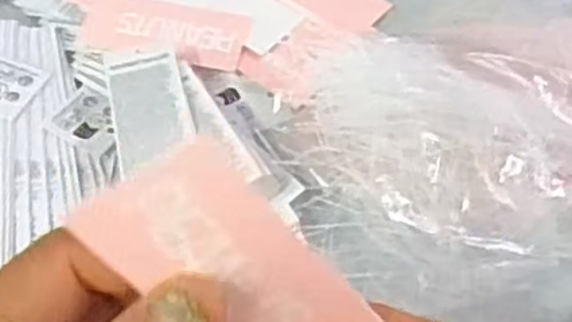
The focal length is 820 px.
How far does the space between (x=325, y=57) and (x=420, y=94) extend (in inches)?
2.31

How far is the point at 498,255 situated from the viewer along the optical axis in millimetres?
395

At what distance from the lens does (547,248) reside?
39.9 centimetres

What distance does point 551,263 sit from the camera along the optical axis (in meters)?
0.40

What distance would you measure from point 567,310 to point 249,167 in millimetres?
174

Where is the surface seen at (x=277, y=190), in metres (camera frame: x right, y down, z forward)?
(-0.004, 0.015, 0.416)

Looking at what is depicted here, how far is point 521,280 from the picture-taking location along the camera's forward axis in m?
0.40

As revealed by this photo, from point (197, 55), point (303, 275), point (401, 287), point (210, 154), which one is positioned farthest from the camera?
point (197, 55)

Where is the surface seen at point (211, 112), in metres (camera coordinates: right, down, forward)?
(-0.038, -0.025, 0.424)

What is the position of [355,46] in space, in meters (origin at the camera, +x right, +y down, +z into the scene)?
(0.038, -0.061, 0.437)

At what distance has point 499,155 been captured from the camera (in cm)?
40.5

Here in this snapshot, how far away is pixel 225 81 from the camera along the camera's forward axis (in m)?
0.47

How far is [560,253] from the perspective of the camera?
40.1 cm

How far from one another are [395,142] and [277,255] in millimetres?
210

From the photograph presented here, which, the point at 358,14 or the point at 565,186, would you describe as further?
the point at 358,14

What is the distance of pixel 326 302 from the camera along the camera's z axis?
0.782ft

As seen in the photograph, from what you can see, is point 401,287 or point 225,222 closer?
point 225,222

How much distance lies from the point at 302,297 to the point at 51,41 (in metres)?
0.31

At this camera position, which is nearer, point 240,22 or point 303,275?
point 303,275

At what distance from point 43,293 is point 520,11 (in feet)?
1.22

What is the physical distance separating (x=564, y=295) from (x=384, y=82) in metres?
0.14

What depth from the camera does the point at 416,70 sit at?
1.393 feet

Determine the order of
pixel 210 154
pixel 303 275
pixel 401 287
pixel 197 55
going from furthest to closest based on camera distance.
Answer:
1. pixel 197 55
2. pixel 401 287
3. pixel 303 275
4. pixel 210 154
